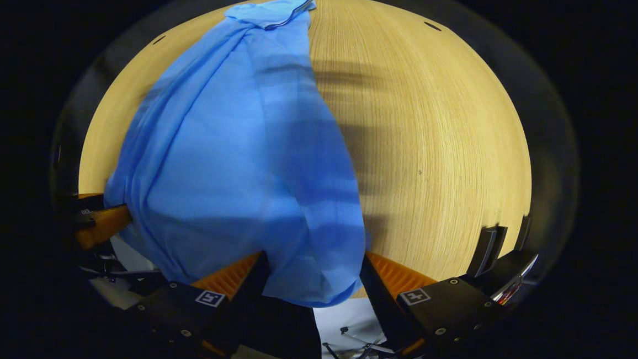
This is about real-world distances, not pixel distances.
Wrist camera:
The point at (412,162) and the point at (292,100) sit about 12 centimetres from each other.
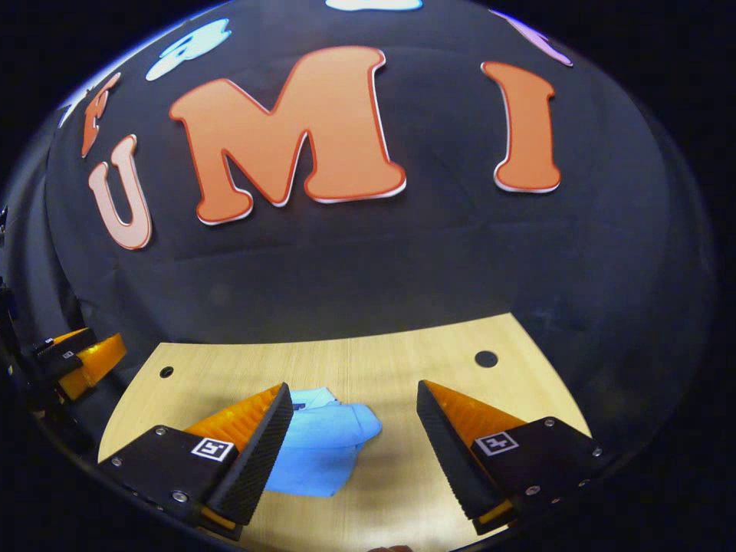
The point at (392,343) and the point at (354,363) sit about 12 centimetres from each other.
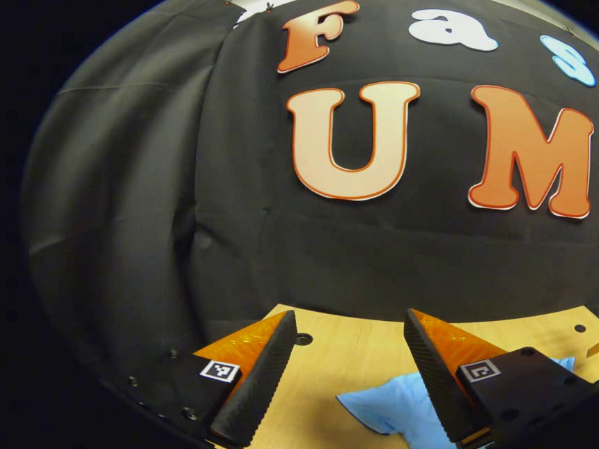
The point at (357,123) and the point at (464,87) sit about 27 centimetres from each other.
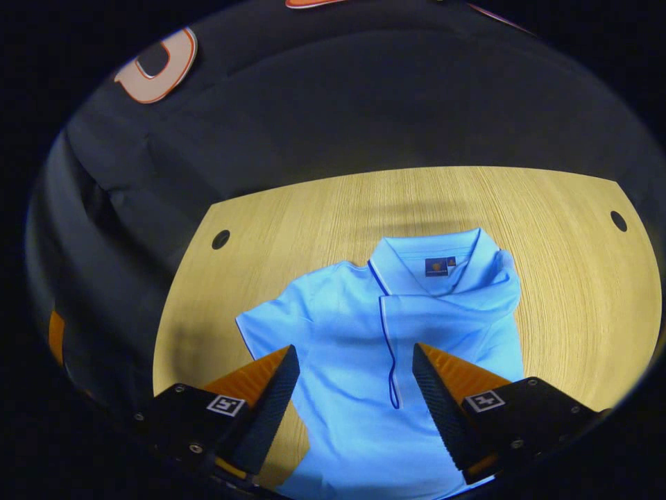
The point at (322,303) and the point at (172,323) sit about 37 centimetres from each other.
